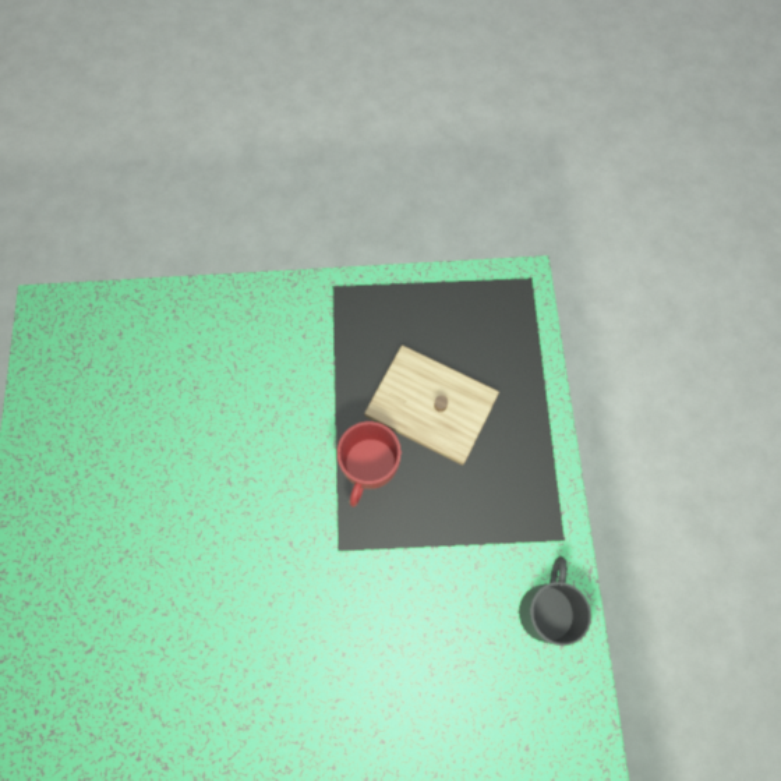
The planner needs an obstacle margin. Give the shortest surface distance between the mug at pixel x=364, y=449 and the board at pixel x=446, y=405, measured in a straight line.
Approx. 0.8 inches.
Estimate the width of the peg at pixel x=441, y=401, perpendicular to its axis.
Approx. 0.8 inches.
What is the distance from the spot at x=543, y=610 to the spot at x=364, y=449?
Approx. 13.2 inches.
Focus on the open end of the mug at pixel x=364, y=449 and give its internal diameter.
Approx. 3.1 inches.
